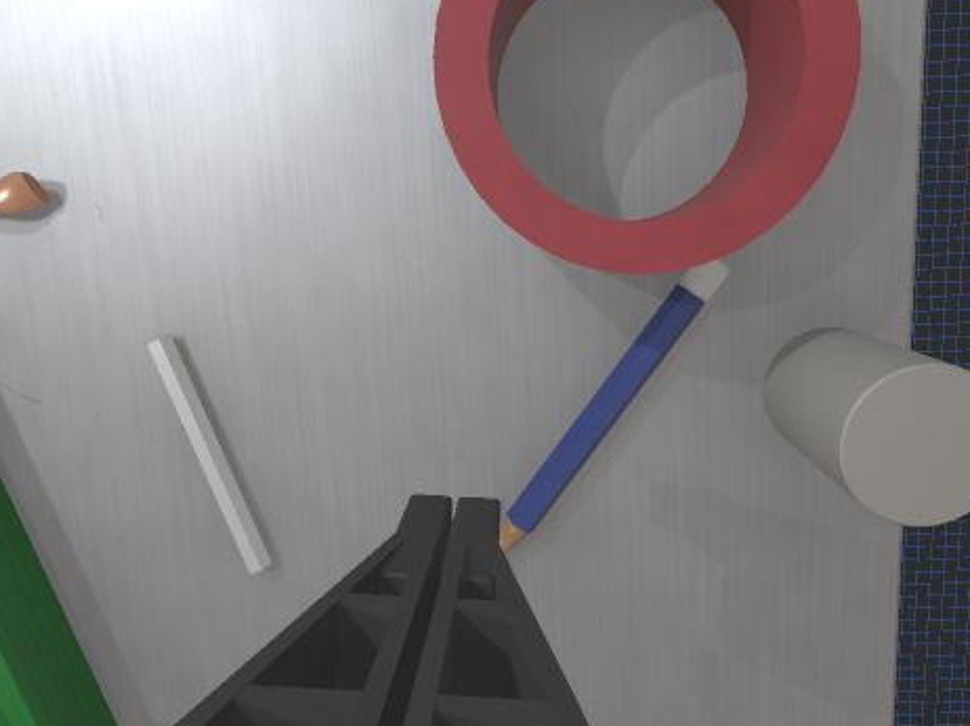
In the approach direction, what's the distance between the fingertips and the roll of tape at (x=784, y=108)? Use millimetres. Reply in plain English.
In the pointing direction, the distance still to close between the jaws and the roll of tape at (x=784, y=108) is 51 millimetres.

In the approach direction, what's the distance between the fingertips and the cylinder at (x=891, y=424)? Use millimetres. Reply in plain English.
In the pointing direction, the distance still to close between the jaws and the cylinder at (x=891, y=424) is 29 millimetres.

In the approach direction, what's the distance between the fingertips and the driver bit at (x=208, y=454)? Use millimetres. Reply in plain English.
In the pointing direction, the distance still to close between the jaws and the driver bit at (x=208, y=454) is 88 millimetres.

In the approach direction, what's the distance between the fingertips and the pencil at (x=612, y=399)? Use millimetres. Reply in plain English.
In the pointing direction, the distance still to close between the jaws and the pencil at (x=612, y=399) is 82 millimetres.

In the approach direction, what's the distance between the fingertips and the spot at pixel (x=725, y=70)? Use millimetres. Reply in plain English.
In the pointing direction, the distance still to close between the jaws and the spot at pixel (x=725, y=70) is 89 millimetres.

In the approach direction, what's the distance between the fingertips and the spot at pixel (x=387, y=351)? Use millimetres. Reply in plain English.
In the pointing direction, the distance still to close between the jaws and the spot at pixel (x=387, y=351) is 93 millimetres.

